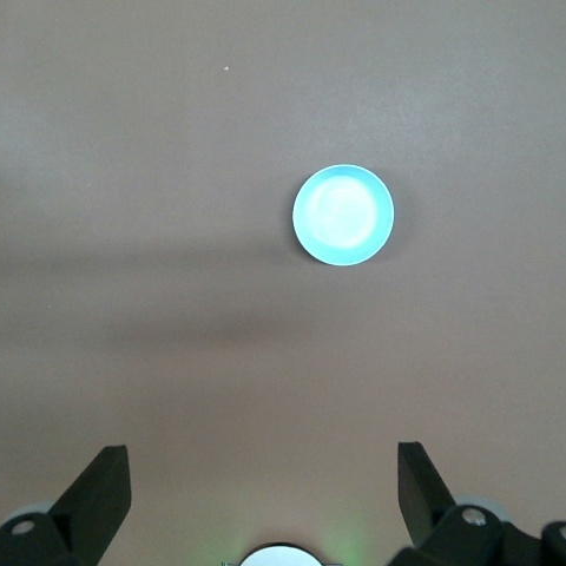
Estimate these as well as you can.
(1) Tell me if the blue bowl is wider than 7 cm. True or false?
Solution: true
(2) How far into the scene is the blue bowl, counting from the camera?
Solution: 58.4 cm
